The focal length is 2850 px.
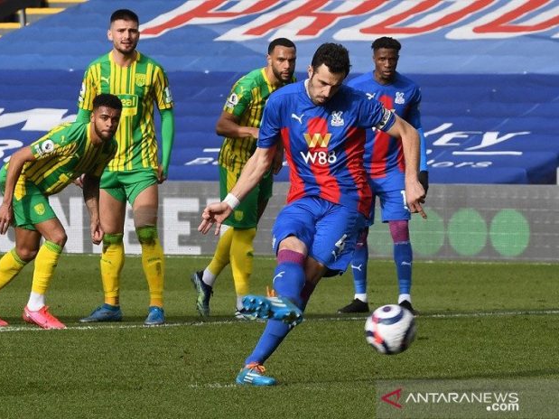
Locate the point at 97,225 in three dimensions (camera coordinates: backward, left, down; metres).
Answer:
(-19.14, 1.22, 0.11)

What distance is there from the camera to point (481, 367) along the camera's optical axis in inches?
599

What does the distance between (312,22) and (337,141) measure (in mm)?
36892

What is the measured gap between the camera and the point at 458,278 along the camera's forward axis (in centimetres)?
2873

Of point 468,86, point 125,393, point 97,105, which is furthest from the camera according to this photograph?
point 468,86

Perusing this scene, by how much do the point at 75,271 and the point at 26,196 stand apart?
1083 centimetres

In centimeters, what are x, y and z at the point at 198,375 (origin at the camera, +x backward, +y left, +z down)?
(-1464, 42, 85)

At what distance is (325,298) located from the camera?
977 inches

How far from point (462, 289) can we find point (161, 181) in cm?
672

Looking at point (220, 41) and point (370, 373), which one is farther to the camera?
point (220, 41)

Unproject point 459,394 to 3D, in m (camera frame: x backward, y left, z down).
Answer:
(-12.89, -0.81, 0.83)

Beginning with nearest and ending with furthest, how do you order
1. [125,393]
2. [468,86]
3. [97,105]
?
1. [125,393]
2. [97,105]
3. [468,86]

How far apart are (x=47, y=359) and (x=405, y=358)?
2.01 metres

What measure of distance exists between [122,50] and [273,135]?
17.1 ft

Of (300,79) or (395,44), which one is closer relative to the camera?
(395,44)

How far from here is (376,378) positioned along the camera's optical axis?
47.2ft

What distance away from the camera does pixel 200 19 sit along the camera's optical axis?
5356 cm

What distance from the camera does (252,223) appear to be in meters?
21.4

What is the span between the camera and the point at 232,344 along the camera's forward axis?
56.4 feet

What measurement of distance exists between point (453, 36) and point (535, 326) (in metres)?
30.1

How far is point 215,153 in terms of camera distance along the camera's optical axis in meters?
39.5

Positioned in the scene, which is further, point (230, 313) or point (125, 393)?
point (230, 313)

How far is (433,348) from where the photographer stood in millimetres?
16906
